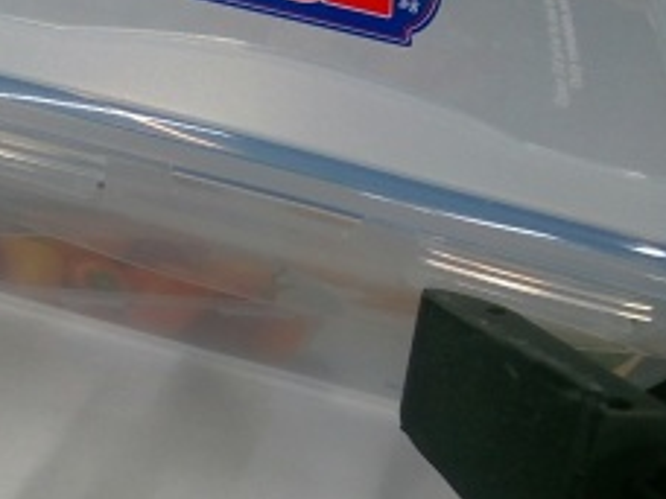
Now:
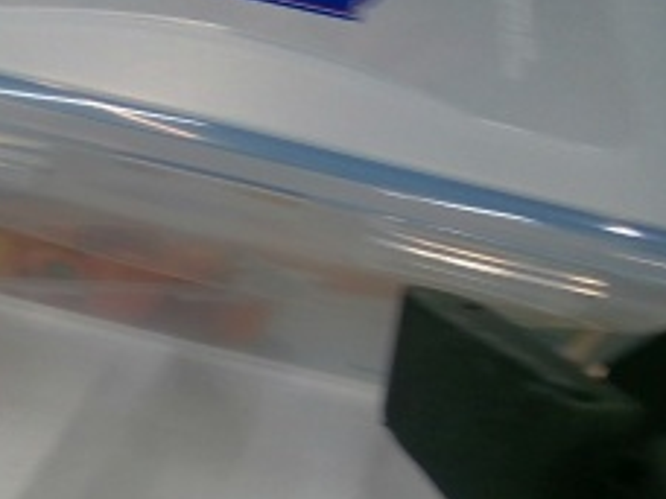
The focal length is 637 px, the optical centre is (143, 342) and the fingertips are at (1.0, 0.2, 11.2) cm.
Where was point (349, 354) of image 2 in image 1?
[388, 373]
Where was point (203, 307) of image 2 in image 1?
[244, 322]
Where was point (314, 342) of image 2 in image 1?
[354, 360]
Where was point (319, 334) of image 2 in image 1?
[357, 351]
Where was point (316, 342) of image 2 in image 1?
[357, 360]
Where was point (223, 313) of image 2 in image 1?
[265, 329]
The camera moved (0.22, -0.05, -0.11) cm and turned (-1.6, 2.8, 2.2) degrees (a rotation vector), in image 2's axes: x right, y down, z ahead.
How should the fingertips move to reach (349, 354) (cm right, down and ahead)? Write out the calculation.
Same point in image 1: (388, 373)
Lens distortion: small
Without the rotation = (388, 373) rotated by (1.6, -2.8, -2.2) degrees = (353, 346)
Disparity in y = 346 - 354 = -8 px, too small to triangulate
Depth: about 15.1 cm
Right of the camera = (x - centre x) * depth / focal length = (349 - 143) * 15.1 / 637 = 4.9 cm
Down from the camera = (y - centre y) * depth / focal length = (354 - 342) * 15.1 / 637 = 0.3 cm
Offset = (right, down, depth) - fingertips = (4.9, 0.3, 15.1) - (1.0, 0.2, 11.2) = (3.9, 0.1, 3.9) cm
Between the fingers? no
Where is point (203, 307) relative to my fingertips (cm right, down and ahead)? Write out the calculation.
Same point in image 1: (244, 322)
Lens distortion: small
Without the rotation = (244, 322) rotated by (1.6, -2.8, -2.2) degrees = (211, 301)
Disparity in x = 211 - 203 = 8 px, too small to triangulate
Depth: about 14.8 cm
Right of the camera = (x - centre x) * depth / focal length = (203 - 143) * 14.8 / 637 = 1.4 cm
Down from the camera = (y - centre y) * depth / focal length = (307 - 342) * 14.8 / 637 = -0.8 cm
Offset = (right, down, depth) - fingertips = (1.4, -0.8, 14.8) - (1.0, 0.2, 11.2) = (0.4, -1.0, 3.6) cm
Between the fingers? no
